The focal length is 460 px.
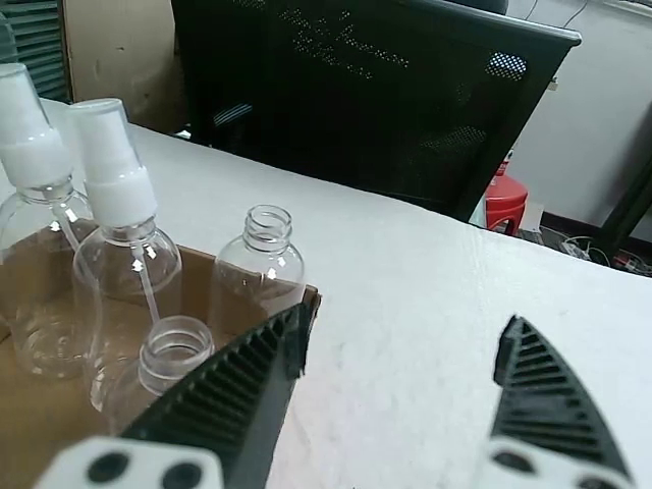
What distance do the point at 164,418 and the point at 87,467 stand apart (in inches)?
0.61

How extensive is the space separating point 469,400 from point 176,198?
0.905ft

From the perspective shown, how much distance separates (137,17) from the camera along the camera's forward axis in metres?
1.164

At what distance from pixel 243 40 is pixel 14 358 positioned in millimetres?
431

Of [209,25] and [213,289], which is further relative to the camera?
[209,25]

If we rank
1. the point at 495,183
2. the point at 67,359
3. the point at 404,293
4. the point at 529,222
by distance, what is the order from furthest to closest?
1. the point at 529,222
2. the point at 495,183
3. the point at 404,293
4. the point at 67,359

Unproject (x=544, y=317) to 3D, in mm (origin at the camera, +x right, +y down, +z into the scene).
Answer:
(165, 57, 364)

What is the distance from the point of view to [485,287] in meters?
0.380

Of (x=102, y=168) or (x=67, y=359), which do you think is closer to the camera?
(x=102, y=168)

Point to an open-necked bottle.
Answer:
(173, 357)

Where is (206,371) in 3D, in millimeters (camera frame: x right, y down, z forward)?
(-27, 26, 96)

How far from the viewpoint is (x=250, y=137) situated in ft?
2.102

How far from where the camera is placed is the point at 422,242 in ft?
1.358

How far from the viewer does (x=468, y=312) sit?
34.9cm

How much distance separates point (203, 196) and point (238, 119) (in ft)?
0.857

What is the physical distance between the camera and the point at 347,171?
63.1cm

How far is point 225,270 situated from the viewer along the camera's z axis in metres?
0.196

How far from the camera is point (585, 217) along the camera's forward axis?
2111mm
